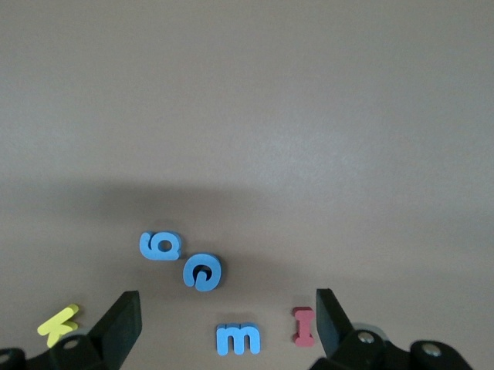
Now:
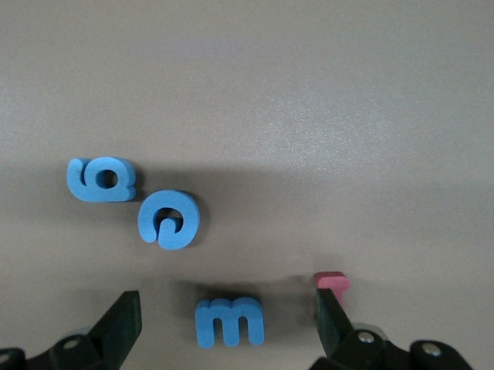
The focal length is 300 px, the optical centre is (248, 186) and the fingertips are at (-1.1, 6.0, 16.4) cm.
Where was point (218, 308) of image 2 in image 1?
[231, 329]
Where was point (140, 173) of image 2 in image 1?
[185, 241]
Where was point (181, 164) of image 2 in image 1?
[210, 237]
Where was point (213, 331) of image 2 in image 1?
[227, 344]
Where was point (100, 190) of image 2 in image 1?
[160, 252]
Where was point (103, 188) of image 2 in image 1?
[162, 251]
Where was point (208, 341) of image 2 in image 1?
[224, 351]
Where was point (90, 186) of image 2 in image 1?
[154, 250]
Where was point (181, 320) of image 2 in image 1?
[206, 337]
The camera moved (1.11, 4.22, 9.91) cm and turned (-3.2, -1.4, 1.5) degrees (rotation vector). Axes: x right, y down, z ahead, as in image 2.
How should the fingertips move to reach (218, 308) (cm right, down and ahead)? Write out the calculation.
Match in image 1: (231, 329)
Lens distortion: small
With the camera's turn undone = (231, 329) rotated by (3.2, 1.4, -1.5) degrees = (242, 309)
Shift in x = 242 - 218 = 24 px
Pixels from centre = 242 - 248 = -6 px
Depth = (focal length * move right - pixels from centre * move ahead) / shift = (300 * 1.11 - (-6) * 9.91) / 24 = (333 - (-59.46)) / 24 = 392.46 / 24 = 16.4 cm
Right of the camera = (x - centre x) * depth / focal length = (218 - 248) * 16.4 / 300 = -1.6 cm
Down from the camera = (y - centre y) * depth / focal length = (308 - 186) * 16.4 / 300 = 6.7 cm
From the fingertips = (right, down, depth) - fingertips = (-1.6, 6.7, 16.4) - (-1.1, 6.0, 16.4) = (-0.5, 0.7, 0.0) cm
If I closed now, would that point be between the fingertips? yes
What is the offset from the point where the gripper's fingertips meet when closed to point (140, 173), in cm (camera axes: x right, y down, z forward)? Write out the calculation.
Match in image 1: (185, 241)
Lens distortion: small
With the camera's turn undone = (185, 241) rotated by (3.2, 1.4, -1.5) degrees = (194, 225)
Shift in x = 194 - 140 = 54 px
Pixels from centre = 194 - 248 = -54 px
Depth = (focal length * move right - pixels from centre * move ahead) / shift = (300 * 1.11 - (-54) * 9.91) / 54 = (333 - (-535.14)) / 54 = 868.14 / 54 = 16.1 cm
Right of the camera = (x - centre x) * depth / focal length = (140 - 248) * 16.1 / 300 = -5.8 cm
Down from the camera = (y - centre y) * depth / focal length = (173 - 186) * 16.1 / 300 = -0.7 cm
From the fingertips = (right, down, depth) - fingertips = (-5.8, -0.7, 16.1) - (-1.1, 6.0, 16.4) = (-4.7, -6.7, -0.3) cm
If I closed now, would that point be between the fingertips? no
